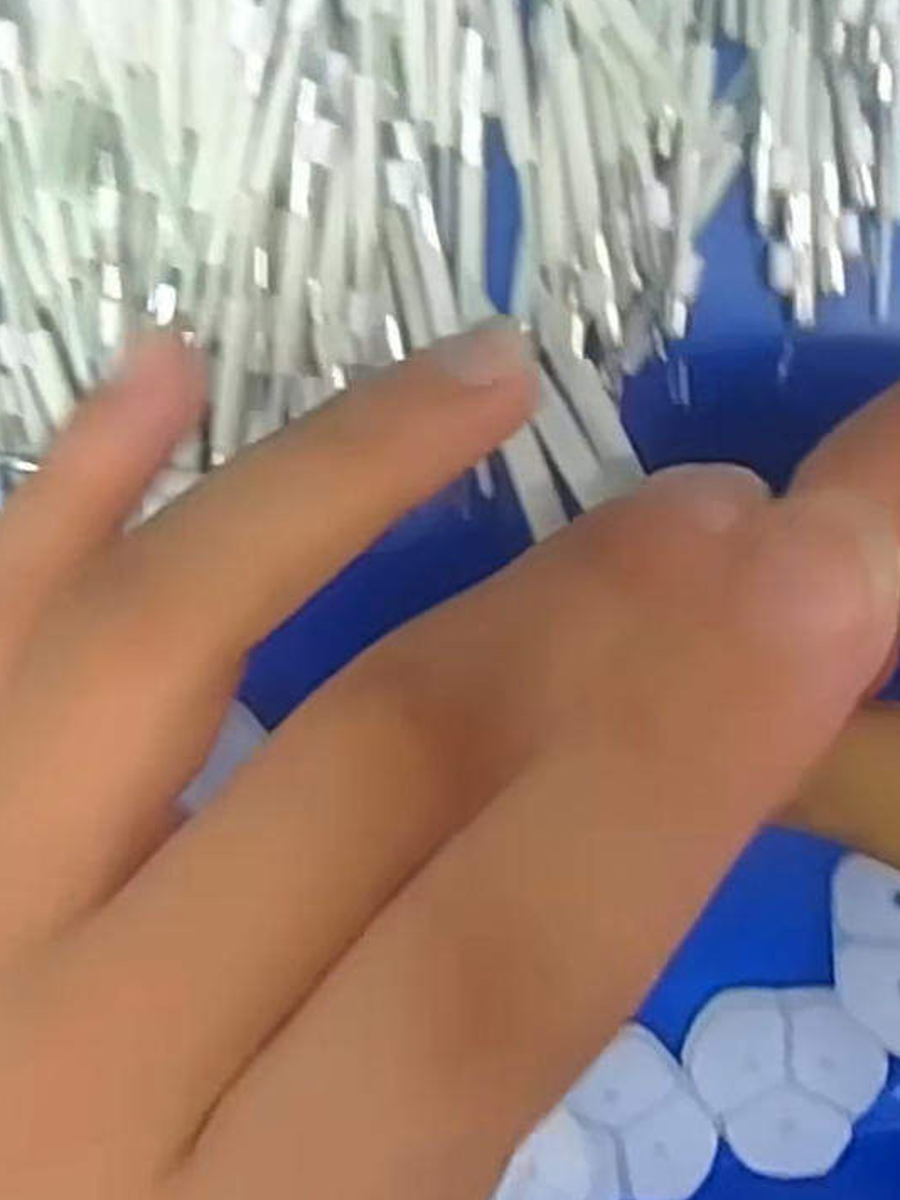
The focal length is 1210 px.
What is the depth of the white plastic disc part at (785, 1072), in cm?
23.3
